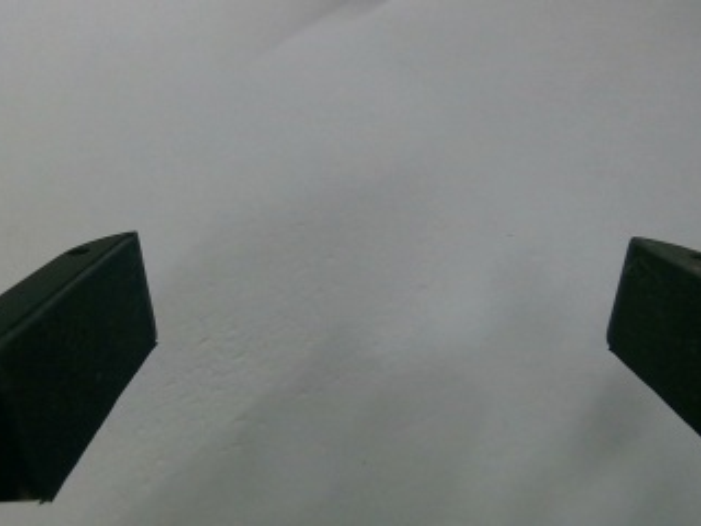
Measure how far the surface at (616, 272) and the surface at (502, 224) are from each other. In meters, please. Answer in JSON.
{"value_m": 0.036}
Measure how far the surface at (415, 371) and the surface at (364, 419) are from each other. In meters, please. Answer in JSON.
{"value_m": 0.019}
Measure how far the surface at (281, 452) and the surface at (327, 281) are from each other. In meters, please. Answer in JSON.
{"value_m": 0.052}
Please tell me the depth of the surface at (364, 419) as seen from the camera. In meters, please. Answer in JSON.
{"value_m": 0.128}
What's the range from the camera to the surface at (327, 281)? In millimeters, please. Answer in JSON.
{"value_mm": 150}
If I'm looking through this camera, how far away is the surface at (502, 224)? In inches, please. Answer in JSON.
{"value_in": 6.0}
